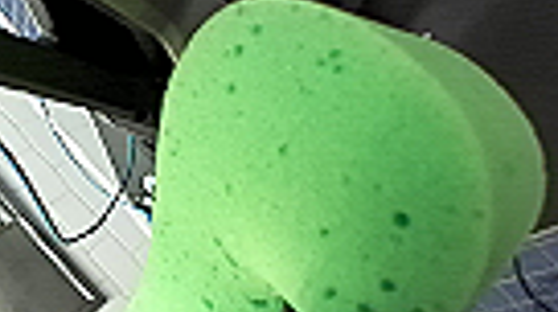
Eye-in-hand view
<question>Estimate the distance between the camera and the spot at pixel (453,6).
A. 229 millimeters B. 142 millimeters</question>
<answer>A. 229 millimeters</answer>
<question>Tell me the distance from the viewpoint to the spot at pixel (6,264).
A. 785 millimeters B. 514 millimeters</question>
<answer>A. 785 millimeters</answer>
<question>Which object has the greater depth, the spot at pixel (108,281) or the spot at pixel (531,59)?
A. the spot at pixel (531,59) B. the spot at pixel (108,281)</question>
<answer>B. the spot at pixel (108,281)</answer>
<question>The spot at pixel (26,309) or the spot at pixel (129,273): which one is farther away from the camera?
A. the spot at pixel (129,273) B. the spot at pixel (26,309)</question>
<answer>A. the spot at pixel (129,273)</answer>
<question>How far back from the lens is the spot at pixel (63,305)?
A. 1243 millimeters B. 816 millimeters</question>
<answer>B. 816 millimeters</answer>
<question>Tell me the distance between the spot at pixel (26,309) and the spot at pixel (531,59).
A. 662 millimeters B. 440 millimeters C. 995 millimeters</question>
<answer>C. 995 millimeters</answer>
